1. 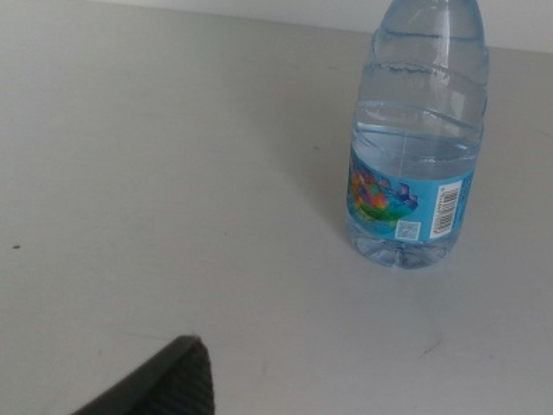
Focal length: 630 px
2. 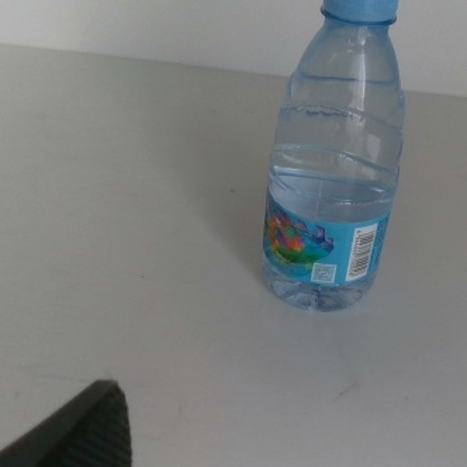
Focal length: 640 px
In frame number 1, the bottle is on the right.
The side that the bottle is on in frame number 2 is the right.
